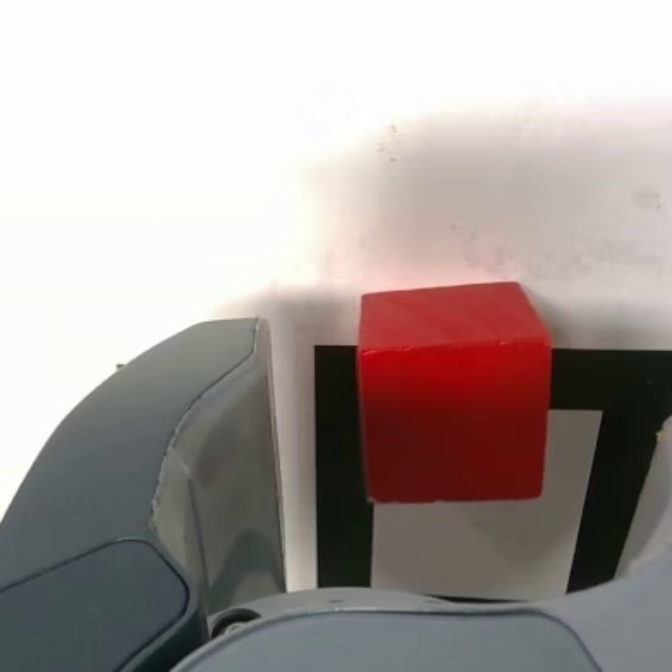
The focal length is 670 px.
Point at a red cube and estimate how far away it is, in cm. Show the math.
Location: (456, 360)
Opposite edges: (361, 396), (548, 390)
Apparent size = √((548 - 361)² + (396 - 390)²) = 187 px
Actual size ≈ 3.9 cm
Depth = focal length × actual size / apparent size = 670 × 3.9 / 187 = 14.0 cm
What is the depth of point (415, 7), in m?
0.149
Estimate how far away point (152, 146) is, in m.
0.171
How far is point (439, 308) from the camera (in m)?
0.159
